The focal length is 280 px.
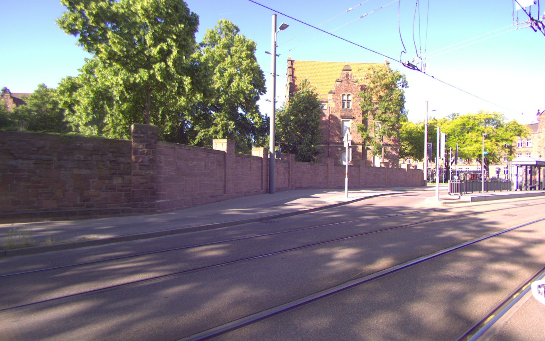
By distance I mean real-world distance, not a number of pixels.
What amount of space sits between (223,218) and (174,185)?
2770 mm

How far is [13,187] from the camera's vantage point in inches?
286

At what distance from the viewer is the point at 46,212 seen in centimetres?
759

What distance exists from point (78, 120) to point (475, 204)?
20.9m

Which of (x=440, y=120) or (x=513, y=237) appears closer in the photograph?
(x=513, y=237)

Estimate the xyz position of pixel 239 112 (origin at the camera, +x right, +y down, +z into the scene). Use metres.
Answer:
(-4.30, -6.99, 34.21)

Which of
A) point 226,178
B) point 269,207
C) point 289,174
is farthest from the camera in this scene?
point 289,174

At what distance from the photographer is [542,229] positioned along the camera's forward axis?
789 cm

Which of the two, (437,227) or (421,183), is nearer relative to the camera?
(437,227)

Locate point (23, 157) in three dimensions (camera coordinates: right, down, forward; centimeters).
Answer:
(-663, -37, 738)

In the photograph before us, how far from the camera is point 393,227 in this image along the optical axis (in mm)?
7993

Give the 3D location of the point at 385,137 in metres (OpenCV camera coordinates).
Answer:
(17.62, -5.27, 44.40)

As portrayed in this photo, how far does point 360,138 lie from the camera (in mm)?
40481

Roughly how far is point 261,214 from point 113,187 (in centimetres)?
465

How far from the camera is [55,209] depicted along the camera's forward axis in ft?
25.3

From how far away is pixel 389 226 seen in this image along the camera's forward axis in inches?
316

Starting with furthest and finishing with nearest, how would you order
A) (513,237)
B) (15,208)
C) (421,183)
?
(421,183) → (15,208) → (513,237)

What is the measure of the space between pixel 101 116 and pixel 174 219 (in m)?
10.3

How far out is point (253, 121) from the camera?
114ft

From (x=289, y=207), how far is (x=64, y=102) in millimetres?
15269

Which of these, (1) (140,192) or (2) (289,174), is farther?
(2) (289,174)

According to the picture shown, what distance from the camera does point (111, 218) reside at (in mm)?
7961

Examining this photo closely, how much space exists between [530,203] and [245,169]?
15509 mm
